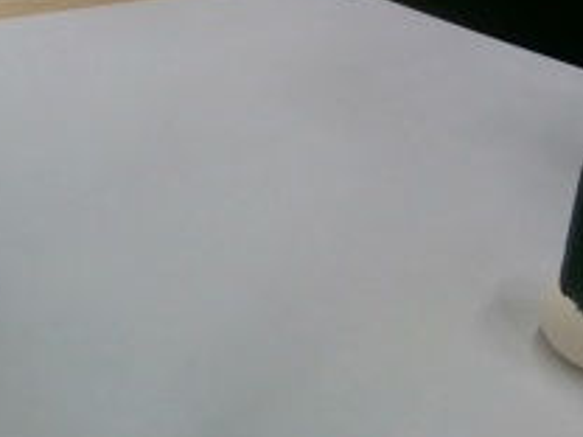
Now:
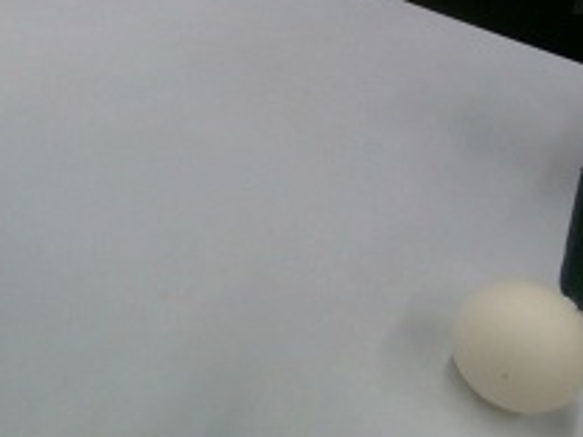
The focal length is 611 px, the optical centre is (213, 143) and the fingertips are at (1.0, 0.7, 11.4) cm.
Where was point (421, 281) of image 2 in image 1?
[509, 271]
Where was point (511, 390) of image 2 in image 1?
out of view
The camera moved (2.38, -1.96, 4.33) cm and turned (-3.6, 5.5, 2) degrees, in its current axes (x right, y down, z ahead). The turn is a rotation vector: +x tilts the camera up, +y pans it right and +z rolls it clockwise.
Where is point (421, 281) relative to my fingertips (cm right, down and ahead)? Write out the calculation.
Same point in image 1: (509, 271)
Lens distortion: small
With the camera's turn undone = (509, 271) rotated by (3.6, -5.5, -2) degrees = (440, 218)
Parallax in y = 218 − 281 = -63 px
Pixels from centre = 218 − 143 = 75 px
Depth = (focal length × move down − pixels from centre × move ahead) / parallax = (611 × (-1.96) − 75 × 4.33) / (-63) = (-1197.56 − 324.75) / (-63) = -1522.31 / (-63) = 24.2 cm
Right of the camera = (x − centre x) × depth / focal length = (421 − 213) × 24.2 / 611 = 8.2 cm
Down from the camera = (y − centre y) × depth / focal length = (281 − 143) × 24.2 / 611 = 5.5 cm
Offset = (right, down, depth) − fingertips = (8.2, 5.5, 24.2) − (1.0, 0.7, 11.4) = (7.2, 4.8, 12.8) cm
Between the fingers? no
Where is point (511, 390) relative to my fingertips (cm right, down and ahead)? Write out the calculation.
Same point in image 1: out of view, so can't triangulate
Estimated depth ≈ 17.9 cm
Right of the camera = (x − centre x) × depth / focal length = (511 − 213) × 17.9 / 611 = 8.7 cm
Down from the camera = (y − centre y) × depth / focal length = (390 − 143) × 17.9 / 611 = 7.2 cm
Offset = (right, down, depth) − fingertips = (8.7, 7.2, 17.9) − (1.0, 0.7, 11.4) = (7.7, 6.5, 6.5) cm
Between the fingers? no
